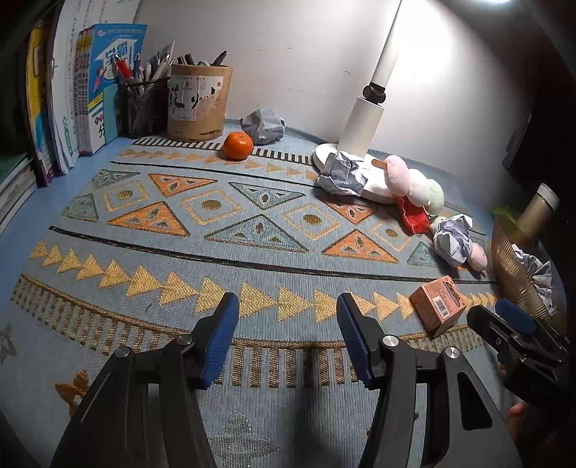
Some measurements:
**Question:** How far is the point at (x=196, y=69) away from the box at (x=437, y=304)? Reply in plain English.
**Answer:** Close to 38.1cm.

**Question:** What's the range from the camera to the box at (x=437, y=304)? Reply in plain English.
**Answer:** 15.0cm, roughly.

**Question:** Next, the distance between the point at (x=261, y=289) and the point at (x=225, y=418). Reply in plain English.
**Answer:** Approximately 9.1cm.

**Question:** Estimate how far from the lens the point at (x=241, y=220) is. Reply in plain English.
**Answer:** The depth is 19.7cm.

**Question:** Does the point at (x=373, y=303) lie beyond 30cm of the camera?
**Answer:** no

**Question:** Depth check: is the point at (x=247, y=147) in front of the point at (x=281, y=107) from the camera's point of view?
**Answer:** yes

**Question:** Depth order question: does the point at (x=261, y=289) come after the point at (x=225, y=418) going away from the camera?
**Answer:** yes

